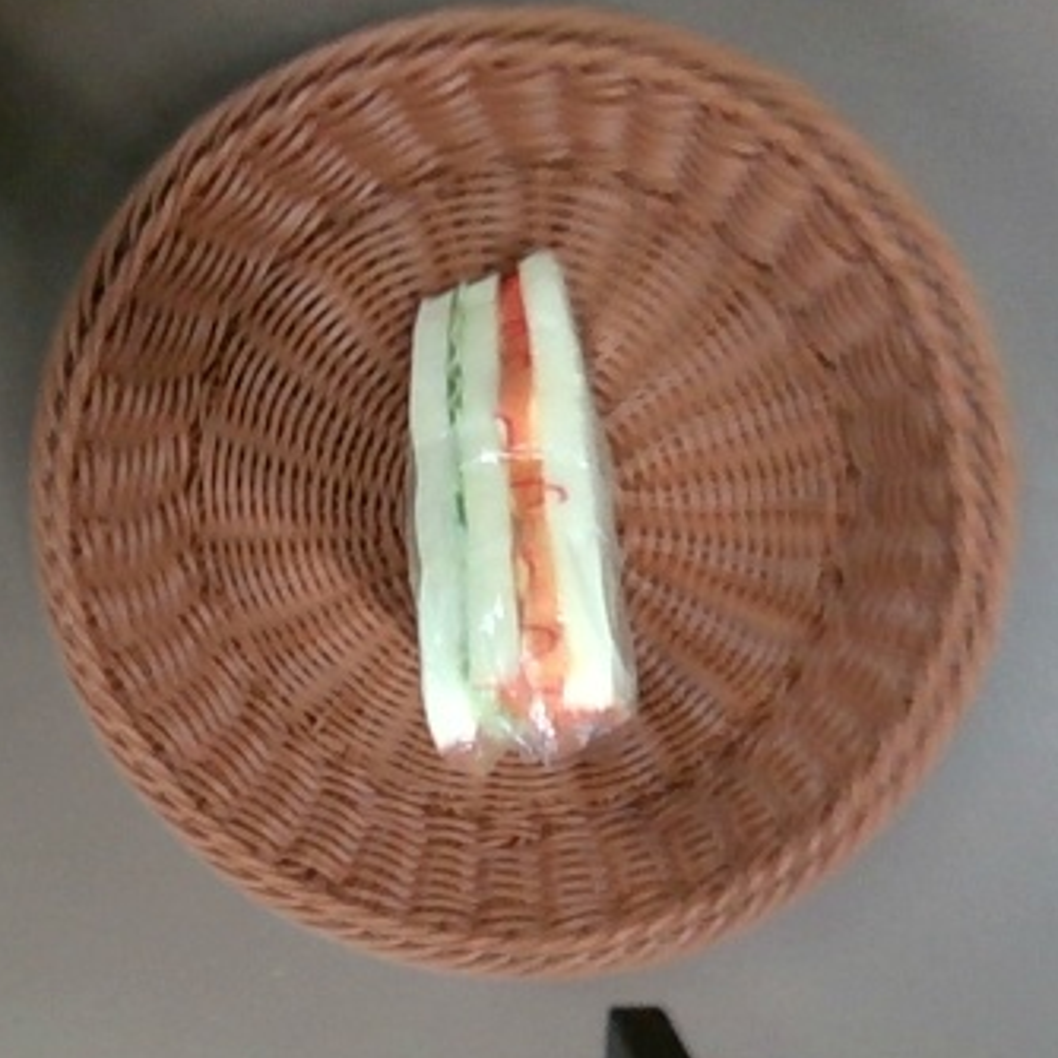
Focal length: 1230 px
10 cm of clearance, enough for the basket @ (197,650)? -> No
What depth does the camera see the basket @ (197,650) at? -> 42.5 cm
Depth reading at the sandwich @ (517,511)? -> 32.1 cm
distance the basket @ (197,650) and the sandwich @ (517,511) -> 15.2 cm
